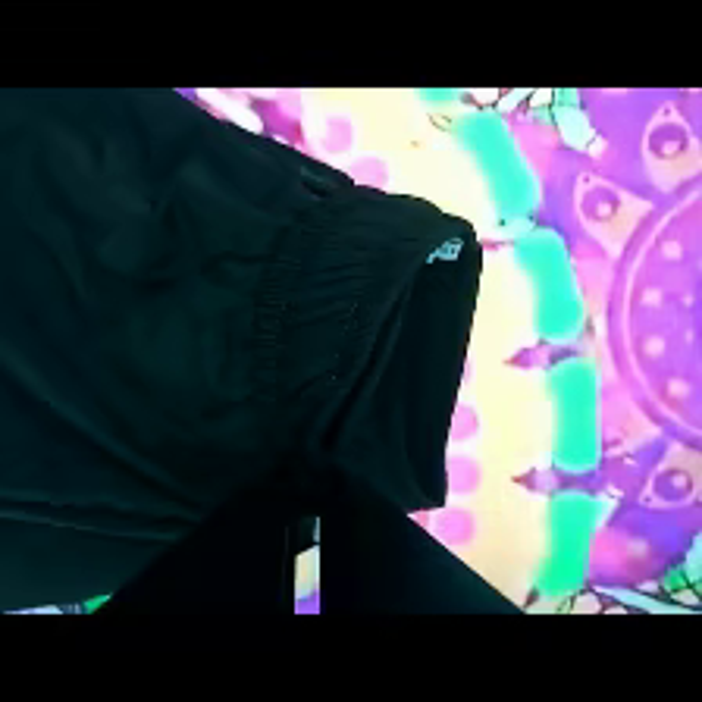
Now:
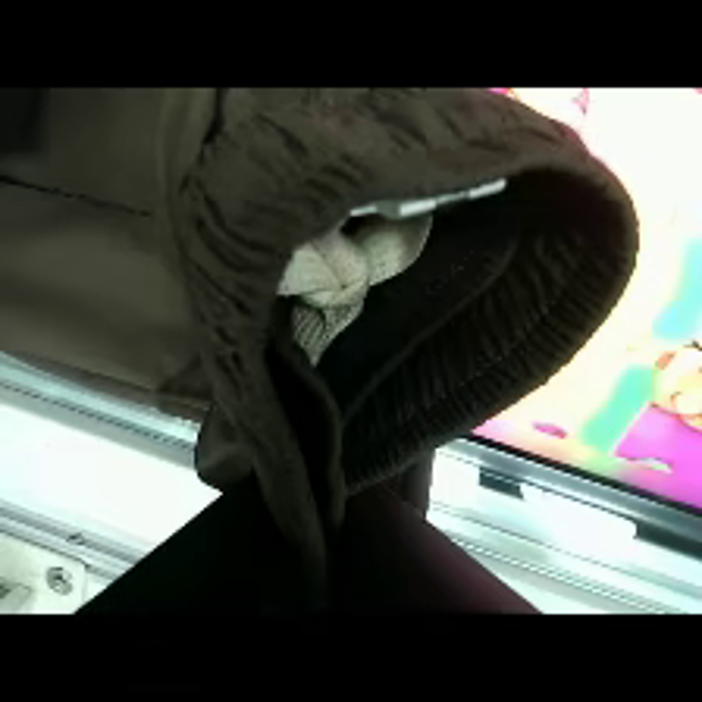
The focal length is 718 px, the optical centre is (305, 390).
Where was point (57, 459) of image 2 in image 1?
out of view
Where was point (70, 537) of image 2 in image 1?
out of view
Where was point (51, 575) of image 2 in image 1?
out of view
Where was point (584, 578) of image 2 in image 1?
out of view
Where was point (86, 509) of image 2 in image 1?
out of view
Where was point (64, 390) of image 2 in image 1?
out of view
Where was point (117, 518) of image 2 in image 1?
out of view
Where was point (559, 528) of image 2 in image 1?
out of view
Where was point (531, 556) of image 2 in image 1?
out of view
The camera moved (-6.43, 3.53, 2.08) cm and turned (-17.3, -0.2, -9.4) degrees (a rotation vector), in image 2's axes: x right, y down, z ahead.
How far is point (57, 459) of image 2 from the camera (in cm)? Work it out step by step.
In image 1: out of view, so can't triangulate
Depth by eye ≈ 50.4 cm
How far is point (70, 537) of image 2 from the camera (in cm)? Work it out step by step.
In image 1: out of view, so can't triangulate
Depth by eye ≈ 52.9 cm
